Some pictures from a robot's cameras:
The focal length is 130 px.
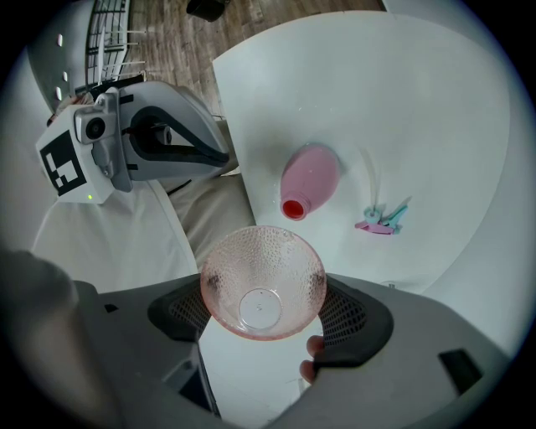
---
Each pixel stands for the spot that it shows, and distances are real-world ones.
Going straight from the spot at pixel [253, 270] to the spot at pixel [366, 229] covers 266 millimetres.
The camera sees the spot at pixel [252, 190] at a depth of 342 millimetres.
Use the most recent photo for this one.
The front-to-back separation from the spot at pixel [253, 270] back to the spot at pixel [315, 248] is 266 millimetres.
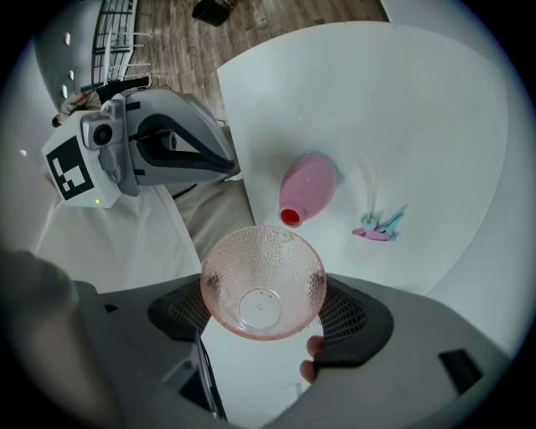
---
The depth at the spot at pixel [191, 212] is 238 millimetres.
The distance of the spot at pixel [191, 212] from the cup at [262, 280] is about 222 millimetres.
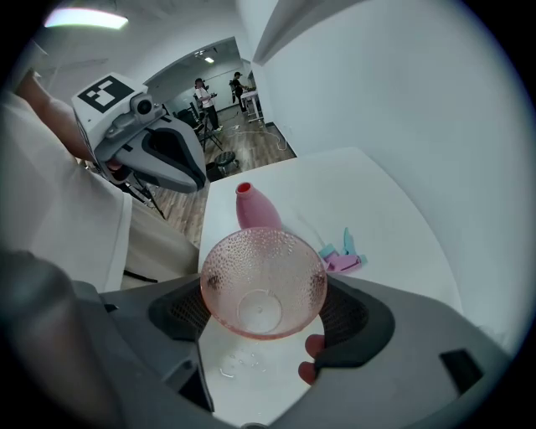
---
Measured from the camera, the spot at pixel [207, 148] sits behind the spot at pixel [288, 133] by 1220 millimetres.
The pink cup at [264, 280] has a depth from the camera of 77 millimetres.
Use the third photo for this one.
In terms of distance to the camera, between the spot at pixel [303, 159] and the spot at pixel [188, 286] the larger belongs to the spot at pixel [303, 159].
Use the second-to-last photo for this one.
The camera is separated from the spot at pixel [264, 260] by 81 millimetres.
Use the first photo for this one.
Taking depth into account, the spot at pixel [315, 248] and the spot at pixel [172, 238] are 352 millimetres apart.
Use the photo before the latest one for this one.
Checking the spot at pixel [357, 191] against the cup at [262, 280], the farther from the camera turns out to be the spot at pixel [357, 191].
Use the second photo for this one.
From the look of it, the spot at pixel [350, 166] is 196 millimetres from the camera.
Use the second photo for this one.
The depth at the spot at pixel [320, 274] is 69 millimetres.
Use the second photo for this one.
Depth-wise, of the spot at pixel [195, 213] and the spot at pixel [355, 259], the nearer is the spot at pixel [195, 213].
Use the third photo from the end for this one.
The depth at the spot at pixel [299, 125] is 198 millimetres.
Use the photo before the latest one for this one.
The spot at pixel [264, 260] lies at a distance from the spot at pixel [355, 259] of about 329 millimetres.
